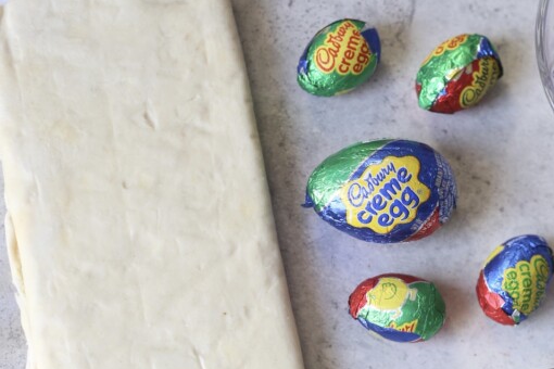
check: width of the foil-wrapped chocolate egg located at (383, 190) < 0.082 m? (yes/no) yes
Could you tell me how long the foil-wrapped chocolate egg located at (383, 190) is in the real world (m)? Approximately 0.056 m.
how long is the thing, the green foil wrapper located at (399, 308)
(Unit: m) It comes to about 0.037 m.
How broad is the green foil wrapper located at (399, 308) (m)? About 0.025 m, judging by the image.
